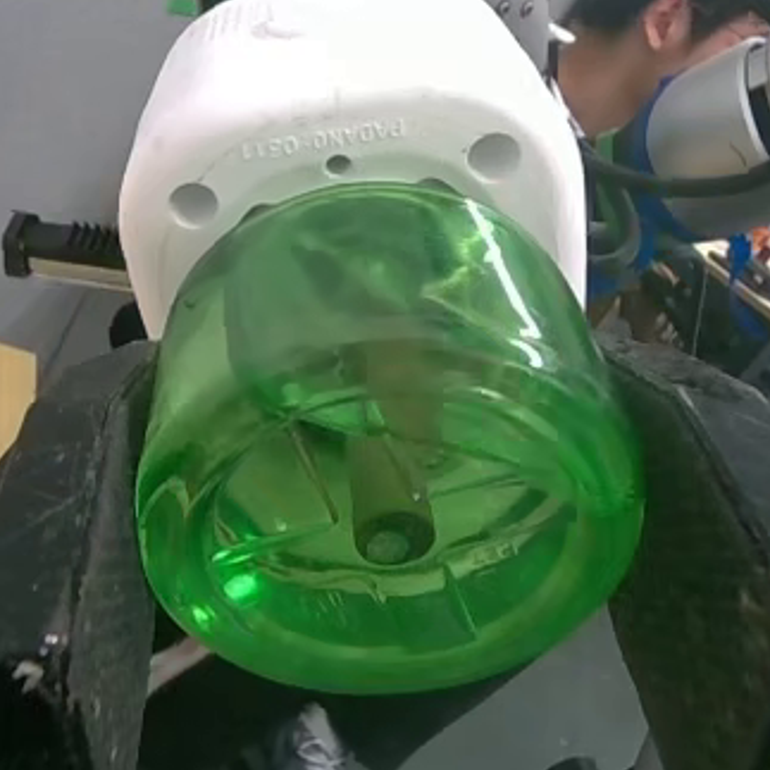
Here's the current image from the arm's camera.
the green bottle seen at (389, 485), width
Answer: 0.040 m.
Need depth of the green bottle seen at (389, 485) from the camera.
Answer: 0.079 m.
